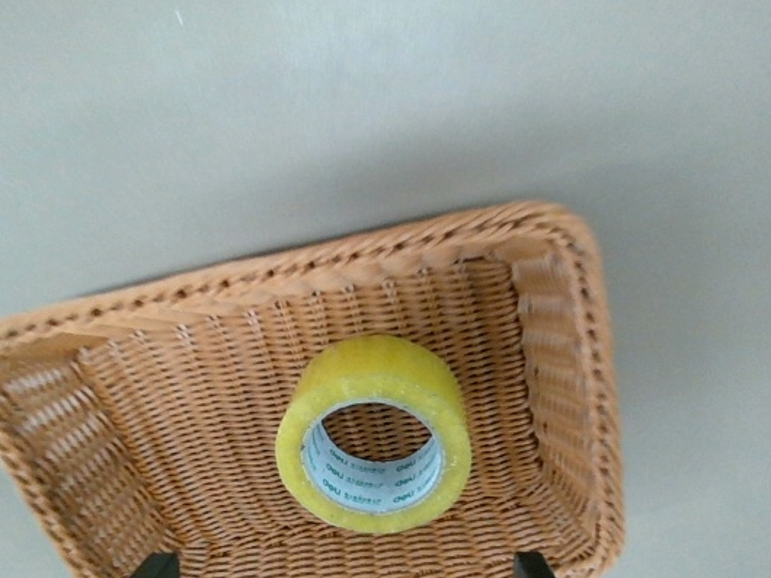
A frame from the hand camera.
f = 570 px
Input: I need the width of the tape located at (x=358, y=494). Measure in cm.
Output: 10.2 cm
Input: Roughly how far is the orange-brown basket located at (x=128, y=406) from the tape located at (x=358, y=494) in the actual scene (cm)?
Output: 16.2 cm
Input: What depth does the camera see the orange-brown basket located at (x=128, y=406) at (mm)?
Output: 366 mm
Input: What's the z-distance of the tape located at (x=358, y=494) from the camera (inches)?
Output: 13.2 in
